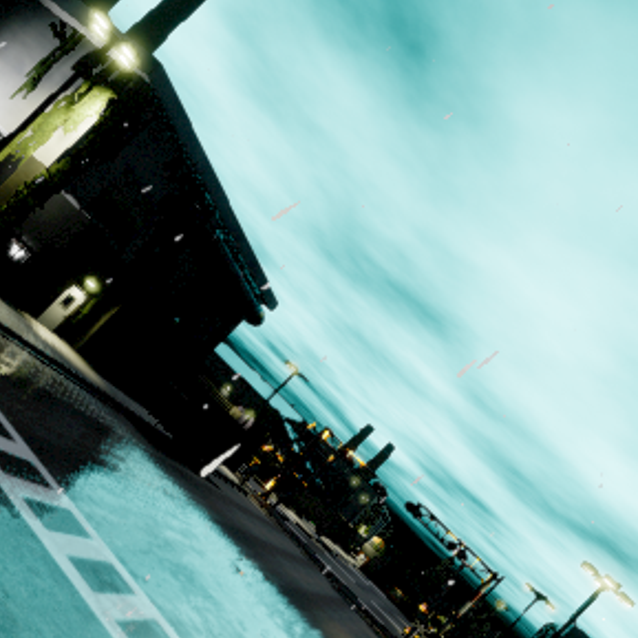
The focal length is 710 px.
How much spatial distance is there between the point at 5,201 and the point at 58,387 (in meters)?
7.53

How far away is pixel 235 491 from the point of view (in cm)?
4907

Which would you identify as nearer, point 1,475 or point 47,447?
point 1,475

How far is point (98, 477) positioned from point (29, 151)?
600 inches

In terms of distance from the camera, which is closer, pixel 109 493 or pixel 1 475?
pixel 1 475

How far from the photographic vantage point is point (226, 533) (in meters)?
28.7

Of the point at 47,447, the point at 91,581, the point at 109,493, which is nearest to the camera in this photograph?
the point at 91,581

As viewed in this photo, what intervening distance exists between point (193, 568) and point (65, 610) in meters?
9.26

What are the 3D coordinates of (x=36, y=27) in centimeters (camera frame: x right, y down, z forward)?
(-1207, -1217, 2958)

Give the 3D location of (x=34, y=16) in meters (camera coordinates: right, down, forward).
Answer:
(-12.27, -12.74, 29.86)

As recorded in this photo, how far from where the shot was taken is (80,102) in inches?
1056

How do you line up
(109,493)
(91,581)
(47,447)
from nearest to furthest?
(91,581), (47,447), (109,493)

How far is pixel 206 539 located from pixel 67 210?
16.1 meters

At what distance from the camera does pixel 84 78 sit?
27942 millimetres

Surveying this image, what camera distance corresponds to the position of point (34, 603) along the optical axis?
28.7ft

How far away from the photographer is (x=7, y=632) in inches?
299

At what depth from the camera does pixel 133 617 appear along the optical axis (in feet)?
37.7

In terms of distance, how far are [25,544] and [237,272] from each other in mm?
29272

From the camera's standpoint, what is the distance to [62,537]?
11.7 meters

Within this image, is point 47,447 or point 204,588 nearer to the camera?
point 47,447

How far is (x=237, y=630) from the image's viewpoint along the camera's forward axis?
662 inches

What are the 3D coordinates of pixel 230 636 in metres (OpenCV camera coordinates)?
(-2.12, 7.44, 15.77)

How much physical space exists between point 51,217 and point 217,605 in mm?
20248
